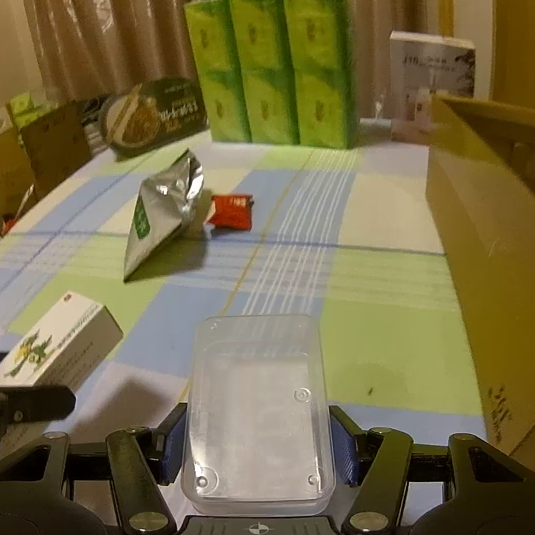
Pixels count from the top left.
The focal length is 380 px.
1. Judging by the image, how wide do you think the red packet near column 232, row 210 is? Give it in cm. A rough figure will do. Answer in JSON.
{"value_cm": 4}
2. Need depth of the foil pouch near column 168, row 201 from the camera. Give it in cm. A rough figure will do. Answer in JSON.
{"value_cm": 36}
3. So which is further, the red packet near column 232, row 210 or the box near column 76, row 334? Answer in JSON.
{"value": "red packet"}
